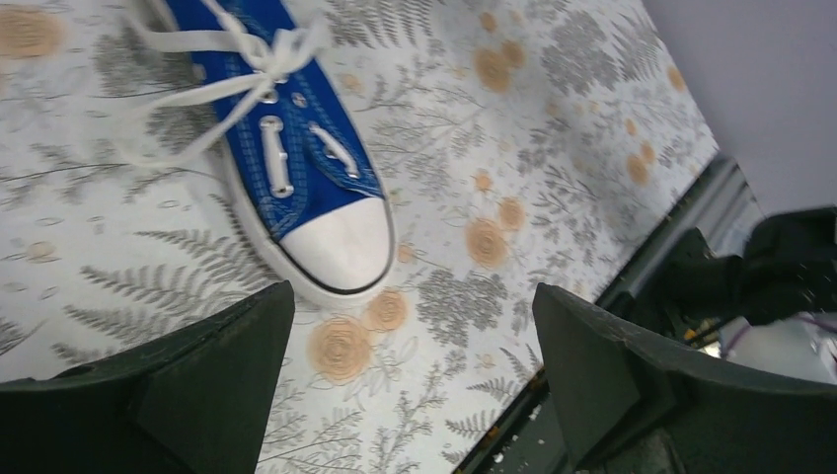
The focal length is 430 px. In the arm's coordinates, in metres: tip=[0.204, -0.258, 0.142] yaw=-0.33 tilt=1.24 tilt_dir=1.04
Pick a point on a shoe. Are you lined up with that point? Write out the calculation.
Shoe: pixel (306, 188)
Where the gripper would land if it went straight down: (305, 329)
Error right in the picture: about -0.020 m
Error up in the picture: about 0.069 m
Picture right, in the arm's axes = (cos(yaw), sin(yaw)) = (cos(-0.33), sin(-0.33)) = (0.946, -0.324)
Picture up, in the arm's axes = (-sin(yaw), cos(yaw)) = (0.324, 0.946)
Move = error right * picture right + error up * picture up = -0.020 * (0.946, -0.324) + 0.069 * (0.324, 0.946) = (0.003, 0.072) m
Goal = tip + move = (0.204, -0.258) + (0.003, 0.072) = (0.207, -0.186) m
Length of the move = sqrt(0.003^2 + 0.072^2) = 0.072 m
Lined up (within 0.02 m)? 0.072 >= 0.02, so no
